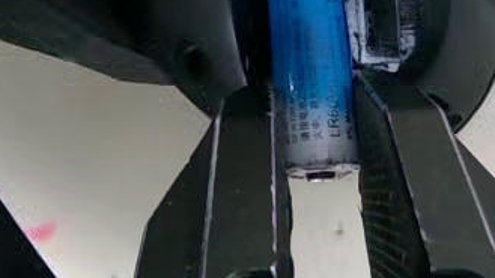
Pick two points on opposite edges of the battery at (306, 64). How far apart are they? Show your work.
Physical size ~ 1.3 cm
Opposite edges: (273, 67), (351, 62)
Size in pixels = sqrt((351 - 273)**2 + (67 - 62)**2) = 78 px
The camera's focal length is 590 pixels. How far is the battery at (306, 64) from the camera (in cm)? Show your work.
Depth = focal length * physical size / size in pixels = 590 * 1.3 / 78 = 9.8 cm
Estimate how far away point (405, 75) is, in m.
0.10
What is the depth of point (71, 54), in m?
0.11
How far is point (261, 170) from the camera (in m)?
0.07
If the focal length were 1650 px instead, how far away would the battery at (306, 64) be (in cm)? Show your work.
Depth = focal length * physical size / size in pixels = 1650 * 1.3 / 78 = 27.5 cm
